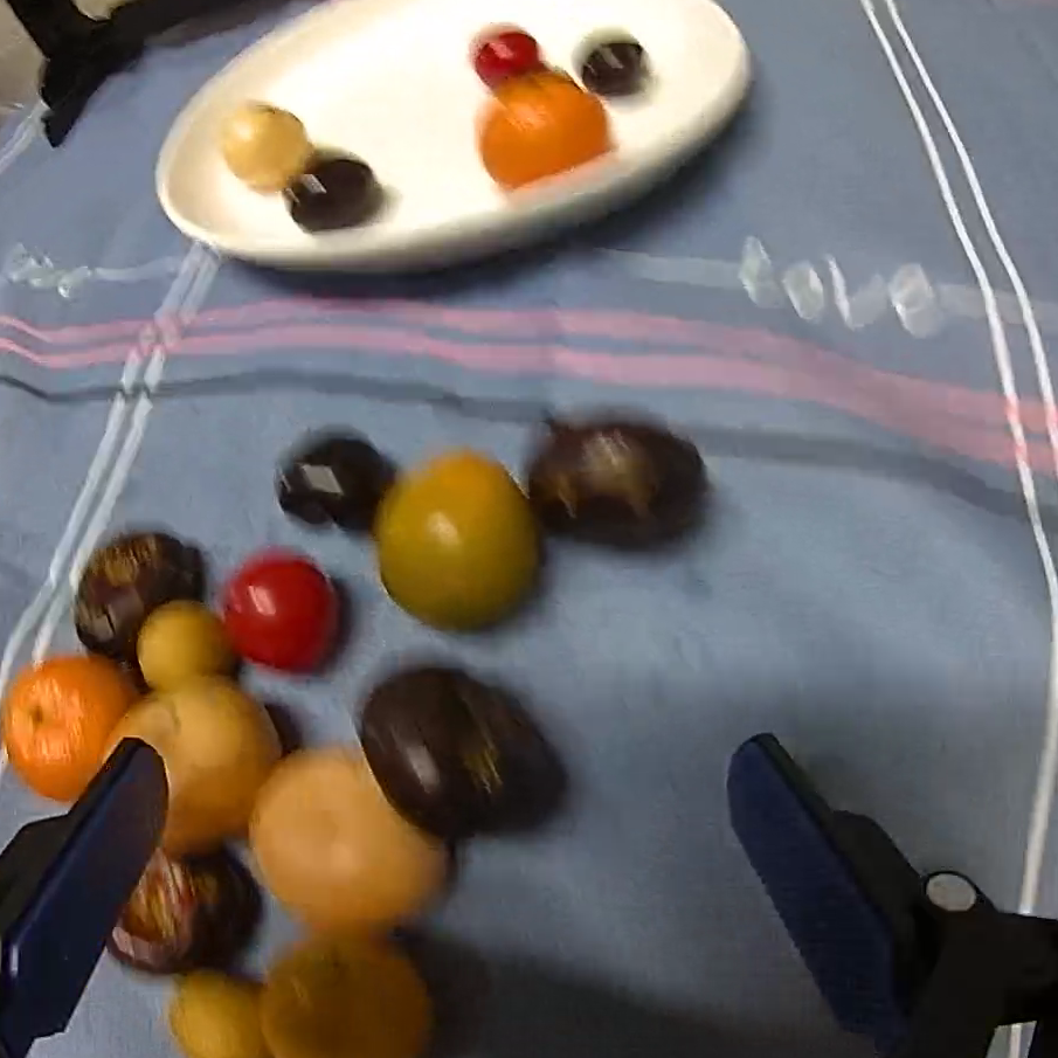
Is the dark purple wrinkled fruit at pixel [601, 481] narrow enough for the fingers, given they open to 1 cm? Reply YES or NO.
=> NO
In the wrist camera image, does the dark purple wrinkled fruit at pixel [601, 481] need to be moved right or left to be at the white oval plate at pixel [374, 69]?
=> left
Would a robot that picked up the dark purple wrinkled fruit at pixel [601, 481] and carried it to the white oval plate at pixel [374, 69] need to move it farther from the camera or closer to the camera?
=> farther
